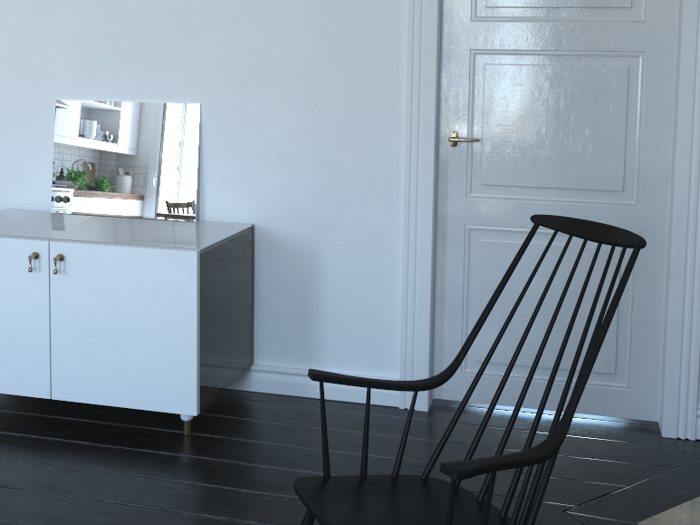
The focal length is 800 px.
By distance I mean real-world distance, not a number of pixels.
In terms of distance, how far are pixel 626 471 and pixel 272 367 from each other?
1.49 meters

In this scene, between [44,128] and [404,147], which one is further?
[44,128]

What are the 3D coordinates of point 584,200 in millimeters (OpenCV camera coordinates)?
(934, -242, 3136)

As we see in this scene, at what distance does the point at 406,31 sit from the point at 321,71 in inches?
15.4

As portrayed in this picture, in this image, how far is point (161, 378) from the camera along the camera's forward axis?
121 inches

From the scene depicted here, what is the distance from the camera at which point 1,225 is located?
551 cm

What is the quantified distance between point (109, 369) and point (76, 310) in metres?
0.25

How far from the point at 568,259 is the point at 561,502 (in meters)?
0.94

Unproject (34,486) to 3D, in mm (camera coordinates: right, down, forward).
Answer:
(-1036, 724, 2836)

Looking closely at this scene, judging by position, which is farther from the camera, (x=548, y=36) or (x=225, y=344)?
(x=225, y=344)

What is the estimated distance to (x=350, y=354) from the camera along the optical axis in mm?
3479

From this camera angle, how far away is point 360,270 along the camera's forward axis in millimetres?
3385

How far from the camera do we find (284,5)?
3.22 m

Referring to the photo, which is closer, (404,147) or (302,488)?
(302,488)

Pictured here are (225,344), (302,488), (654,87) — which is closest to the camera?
(302,488)

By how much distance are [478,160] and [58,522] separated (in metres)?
1.93

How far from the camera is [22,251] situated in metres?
3.12

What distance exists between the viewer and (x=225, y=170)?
345 cm

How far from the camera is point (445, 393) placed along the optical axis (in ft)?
11.4

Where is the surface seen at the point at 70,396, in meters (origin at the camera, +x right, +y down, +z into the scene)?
(-1.06, 0.50, 3.20)

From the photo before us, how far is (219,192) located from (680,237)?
1894mm

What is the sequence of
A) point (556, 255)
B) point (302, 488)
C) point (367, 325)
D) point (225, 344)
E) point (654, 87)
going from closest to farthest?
point (302, 488)
point (654, 87)
point (556, 255)
point (367, 325)
point (225, 344)

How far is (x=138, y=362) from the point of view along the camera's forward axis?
3.09 m
